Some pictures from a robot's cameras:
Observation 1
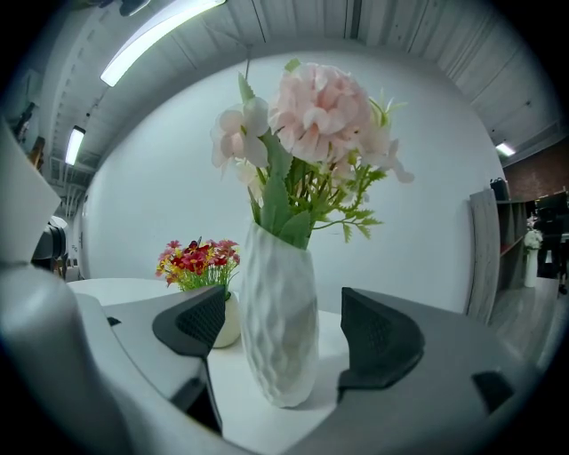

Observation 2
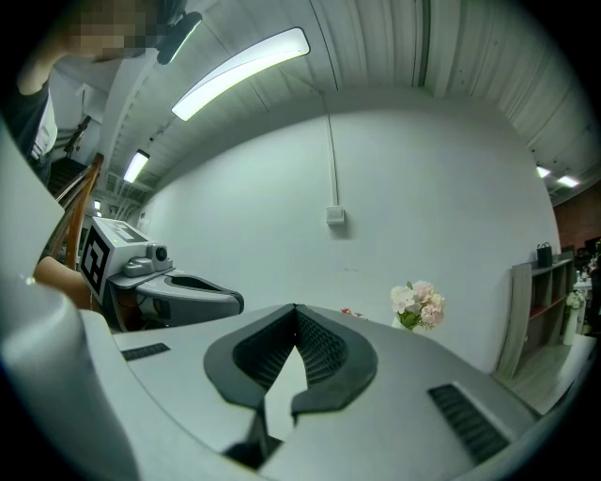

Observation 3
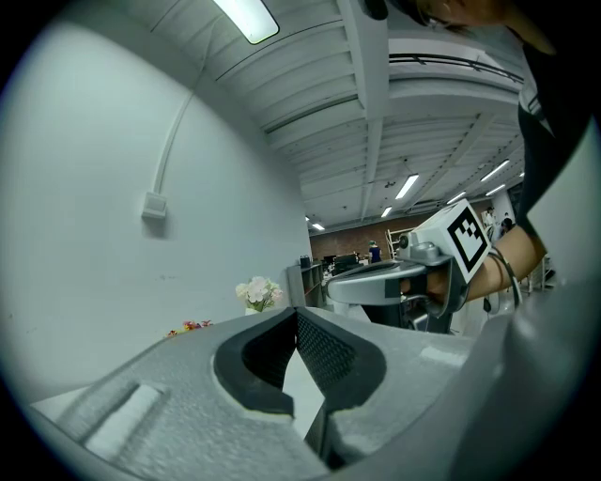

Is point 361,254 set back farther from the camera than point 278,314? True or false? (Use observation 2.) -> true
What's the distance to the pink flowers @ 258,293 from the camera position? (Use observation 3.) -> 39 cm
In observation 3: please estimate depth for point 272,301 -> 43 cm
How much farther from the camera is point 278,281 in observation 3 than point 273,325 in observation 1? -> 111 cm
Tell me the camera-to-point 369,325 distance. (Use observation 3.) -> 7 cm
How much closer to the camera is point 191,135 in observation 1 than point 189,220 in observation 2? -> 67 cm
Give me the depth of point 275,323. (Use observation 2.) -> 8 cm
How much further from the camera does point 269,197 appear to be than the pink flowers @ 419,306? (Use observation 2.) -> 67 cm
